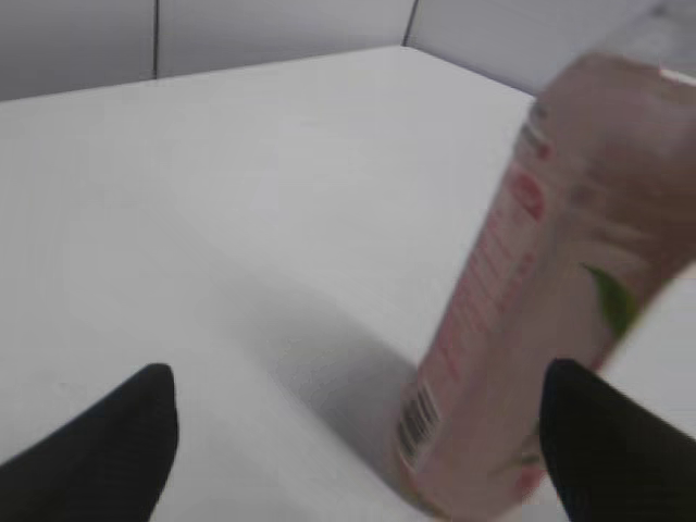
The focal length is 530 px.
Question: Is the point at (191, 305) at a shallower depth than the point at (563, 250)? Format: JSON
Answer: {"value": false}

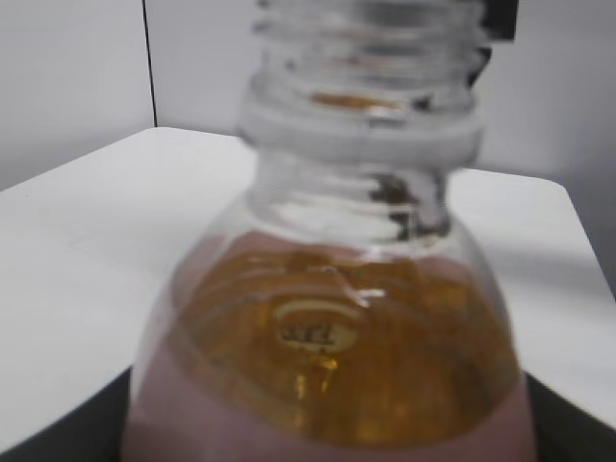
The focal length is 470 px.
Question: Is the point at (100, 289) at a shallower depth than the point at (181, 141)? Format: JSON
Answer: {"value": true}

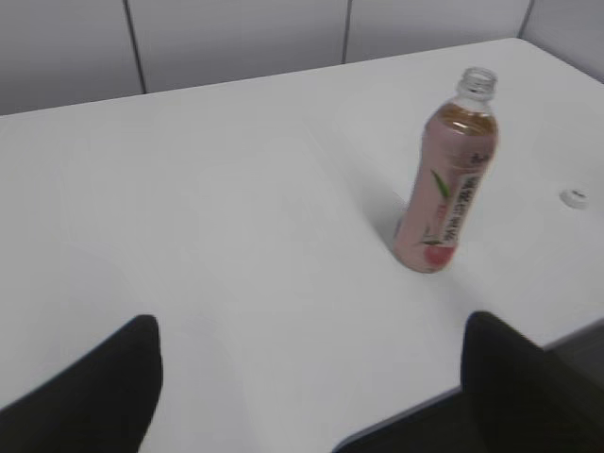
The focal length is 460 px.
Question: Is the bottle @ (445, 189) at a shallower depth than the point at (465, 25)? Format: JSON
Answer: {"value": true}

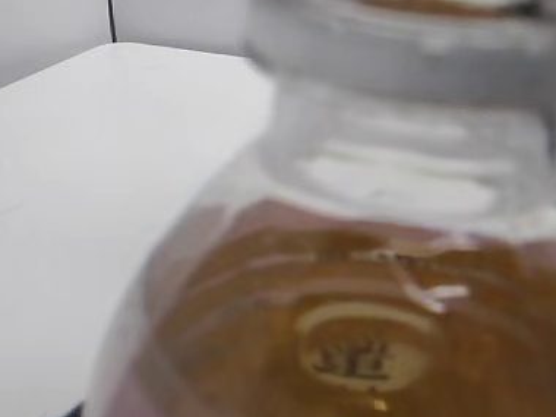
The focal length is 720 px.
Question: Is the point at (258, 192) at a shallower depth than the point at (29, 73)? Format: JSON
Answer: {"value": true}

